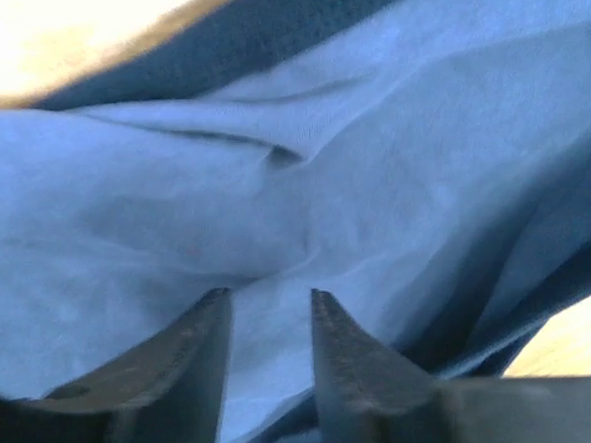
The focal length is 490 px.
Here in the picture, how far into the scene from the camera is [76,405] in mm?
62

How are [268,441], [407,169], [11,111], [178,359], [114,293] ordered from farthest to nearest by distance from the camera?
[268,441] → [407,169] → [114,293] → [11,111] → [178,359]

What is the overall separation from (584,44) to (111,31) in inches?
6.64

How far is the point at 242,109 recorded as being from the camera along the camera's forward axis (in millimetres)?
135

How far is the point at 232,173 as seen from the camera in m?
0.144

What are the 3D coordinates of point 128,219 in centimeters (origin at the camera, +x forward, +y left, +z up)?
(13.8, 4.8, 0.1)

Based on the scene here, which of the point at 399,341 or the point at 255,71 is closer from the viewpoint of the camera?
the point at 255,71

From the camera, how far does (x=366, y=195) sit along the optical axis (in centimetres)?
16.6

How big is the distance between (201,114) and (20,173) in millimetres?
48

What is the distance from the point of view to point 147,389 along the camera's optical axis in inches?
2.87

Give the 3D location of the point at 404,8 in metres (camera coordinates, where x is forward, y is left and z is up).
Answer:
(0.143, -0.031, 0.061)

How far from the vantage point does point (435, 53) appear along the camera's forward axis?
0.156 m

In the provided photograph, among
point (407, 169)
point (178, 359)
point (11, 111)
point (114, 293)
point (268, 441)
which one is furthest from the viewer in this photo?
point (268, 441)

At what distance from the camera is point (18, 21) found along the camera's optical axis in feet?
0.382

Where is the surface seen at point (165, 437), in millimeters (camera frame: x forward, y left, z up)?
(66, 18, -30)

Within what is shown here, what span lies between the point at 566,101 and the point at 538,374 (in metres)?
0.154

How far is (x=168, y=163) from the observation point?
135 millimetres

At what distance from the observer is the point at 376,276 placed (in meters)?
0.179

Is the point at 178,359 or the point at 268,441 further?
the point at 268,441

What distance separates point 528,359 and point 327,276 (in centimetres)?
15.3

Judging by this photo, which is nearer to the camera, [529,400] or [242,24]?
[529,400]

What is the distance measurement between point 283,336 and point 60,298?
7.5 centimetres

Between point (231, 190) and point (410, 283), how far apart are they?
0.274ft
